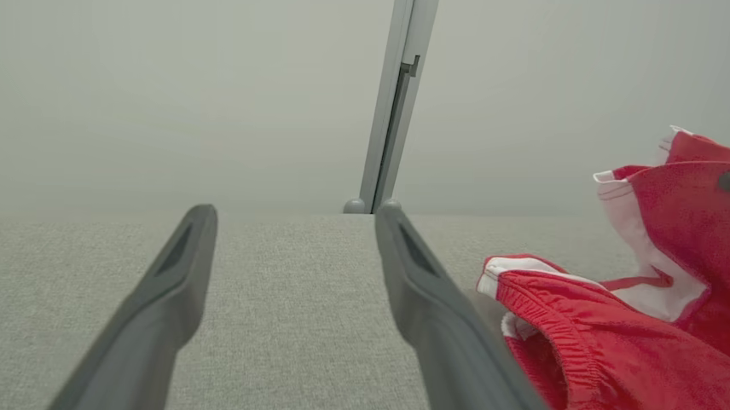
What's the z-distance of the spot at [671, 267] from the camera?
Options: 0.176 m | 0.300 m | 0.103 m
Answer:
0.300 m
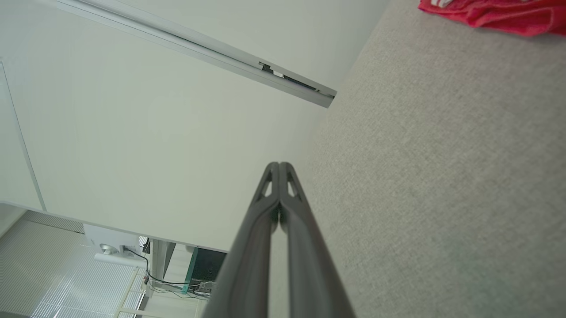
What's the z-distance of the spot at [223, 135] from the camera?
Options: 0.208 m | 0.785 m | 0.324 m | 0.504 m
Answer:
0.785 m
